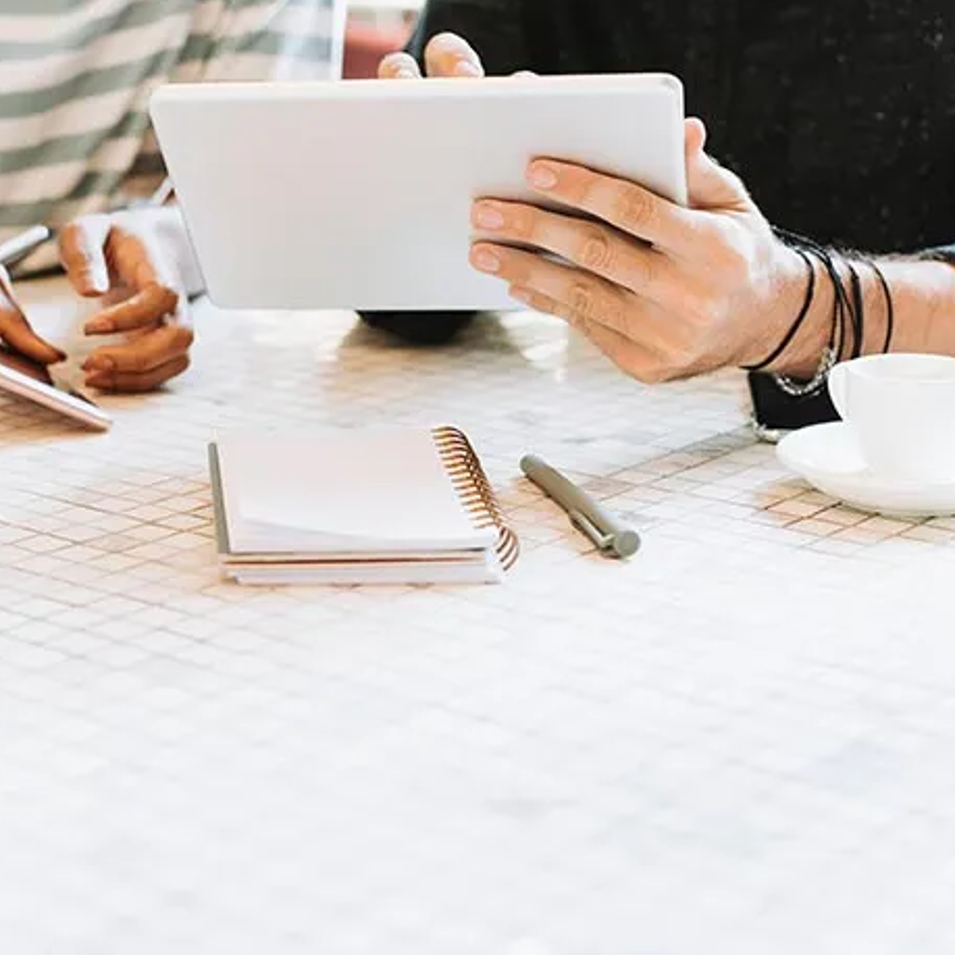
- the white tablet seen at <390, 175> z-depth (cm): 134
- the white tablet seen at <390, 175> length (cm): 23
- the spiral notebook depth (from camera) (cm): 123
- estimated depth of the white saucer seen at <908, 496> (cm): 126
